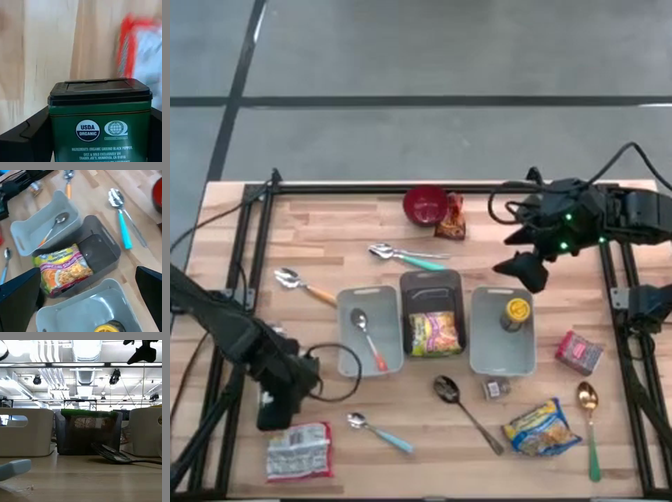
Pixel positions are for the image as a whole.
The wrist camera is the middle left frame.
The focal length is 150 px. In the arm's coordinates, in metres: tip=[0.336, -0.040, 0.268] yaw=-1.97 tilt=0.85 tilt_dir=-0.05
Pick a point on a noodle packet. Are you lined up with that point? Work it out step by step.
Noodle packet: pixel (63, 266)
Spot straight below the gripper: (124, 301)
Gap right in the picture ≈ -0.128 m
Gap up in the picture ≈ 0.079 m
Picture right, in the arm's axes = (cos(yaw), sin(yaw)) = (cos(-1.97), sin(-1.97)) = (-0.389, -0.921)
Picture up, in the arm's axes = (-sin(yaw), cos(yaw)) = (0.921, -0.389)
Move = gap right * picture right + gap up * picture up = -0.128 * (-0.389, -0.921) + 0.079 * (0.921, -0.389) = (0.123, 0.087) m
Target = tip + move = (0.336, -0.040) + (0.123, 0.087) = (0.459, 0.047) m
Distance to move = sqrt(0.123^2 + 0.087^2) = 0.151 m
Lined up (within 0.02 m)? 0.151 >= 0.02, so no
